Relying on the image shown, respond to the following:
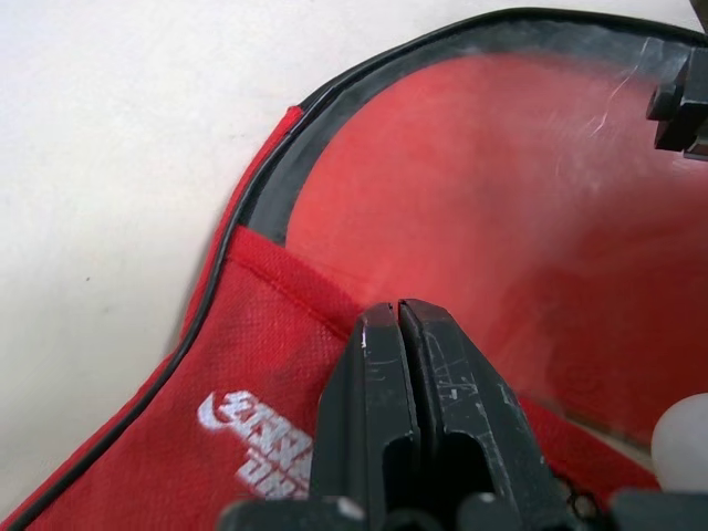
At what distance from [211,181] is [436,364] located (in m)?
0.075

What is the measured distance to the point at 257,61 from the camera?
0.125 m

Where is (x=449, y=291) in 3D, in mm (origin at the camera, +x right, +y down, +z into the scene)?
(24, 6, 111)

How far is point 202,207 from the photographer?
10.8cm

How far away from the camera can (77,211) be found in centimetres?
10.8

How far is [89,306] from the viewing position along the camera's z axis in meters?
0.099

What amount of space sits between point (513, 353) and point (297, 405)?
0.172 ft

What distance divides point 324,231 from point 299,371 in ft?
0.128

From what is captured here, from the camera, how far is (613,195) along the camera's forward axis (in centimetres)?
12.4

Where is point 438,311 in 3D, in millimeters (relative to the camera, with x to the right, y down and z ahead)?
(17, 9, 88)

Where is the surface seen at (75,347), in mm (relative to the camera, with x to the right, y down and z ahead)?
(-61, 17, 95)

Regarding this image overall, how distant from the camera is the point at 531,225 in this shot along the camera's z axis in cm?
12.1

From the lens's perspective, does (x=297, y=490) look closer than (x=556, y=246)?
Yes

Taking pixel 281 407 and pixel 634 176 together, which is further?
pixel 634 176

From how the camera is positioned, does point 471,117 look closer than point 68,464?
No

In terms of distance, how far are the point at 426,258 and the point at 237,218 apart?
49 mm

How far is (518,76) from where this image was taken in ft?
0.460

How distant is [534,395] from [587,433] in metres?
0.013

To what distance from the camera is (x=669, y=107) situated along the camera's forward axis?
8.9 cm

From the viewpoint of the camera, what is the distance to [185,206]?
0.109 metres

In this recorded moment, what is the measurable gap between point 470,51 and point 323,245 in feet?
0.272
